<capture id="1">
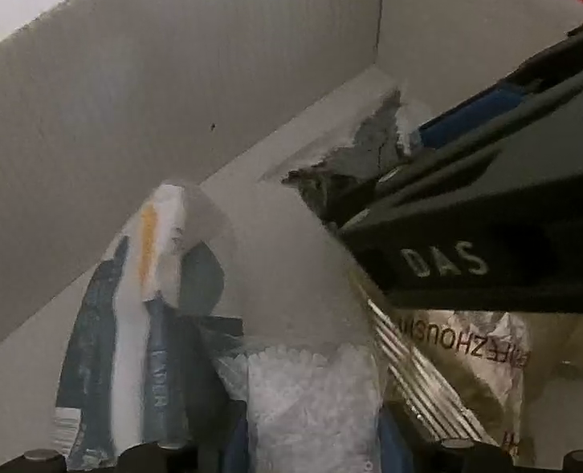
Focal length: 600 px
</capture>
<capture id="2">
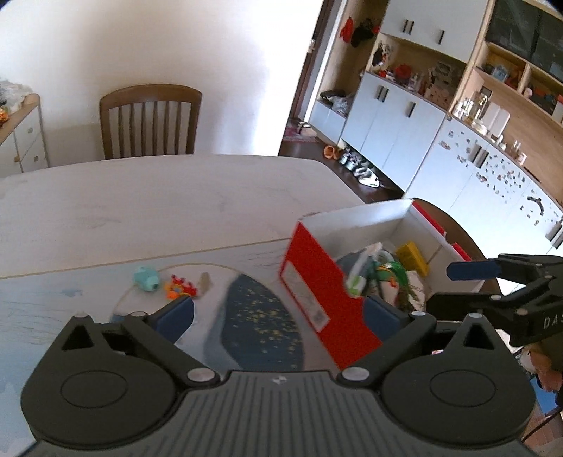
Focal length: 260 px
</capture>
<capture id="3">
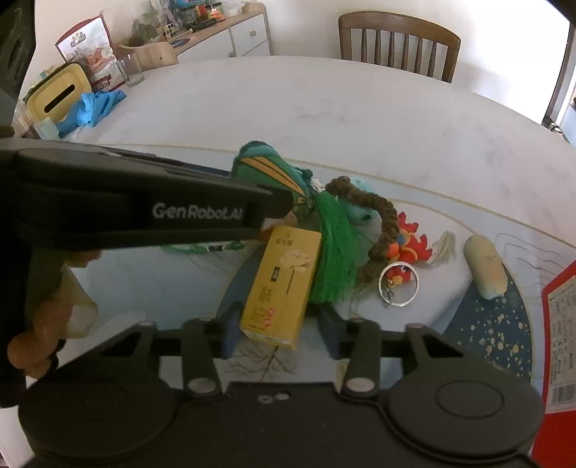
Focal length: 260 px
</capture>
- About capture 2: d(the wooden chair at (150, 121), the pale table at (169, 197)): 78.7cm.
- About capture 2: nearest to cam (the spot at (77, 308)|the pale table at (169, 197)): The spot at (77, 308).
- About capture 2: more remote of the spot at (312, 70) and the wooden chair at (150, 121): The spot at (312, 70).
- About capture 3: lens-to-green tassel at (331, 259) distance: 16.8cm.
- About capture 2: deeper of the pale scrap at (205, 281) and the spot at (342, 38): The spot at (342, 38).
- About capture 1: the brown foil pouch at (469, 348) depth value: 17.1cm.
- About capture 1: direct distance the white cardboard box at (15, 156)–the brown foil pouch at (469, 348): 15.1cm.
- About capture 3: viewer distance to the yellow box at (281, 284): 15.4cm.
